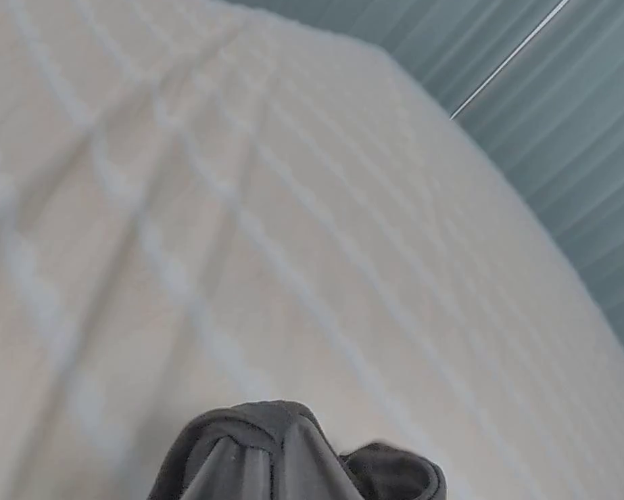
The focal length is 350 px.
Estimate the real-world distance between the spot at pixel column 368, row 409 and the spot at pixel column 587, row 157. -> 134.7 centimeters
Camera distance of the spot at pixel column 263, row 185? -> 27.9 centimeters
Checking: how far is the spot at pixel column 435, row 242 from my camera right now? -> 41.1 centimeters
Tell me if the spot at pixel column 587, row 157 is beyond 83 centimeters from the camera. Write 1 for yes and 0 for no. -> 1
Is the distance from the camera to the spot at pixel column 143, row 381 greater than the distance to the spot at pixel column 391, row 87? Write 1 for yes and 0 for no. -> 0
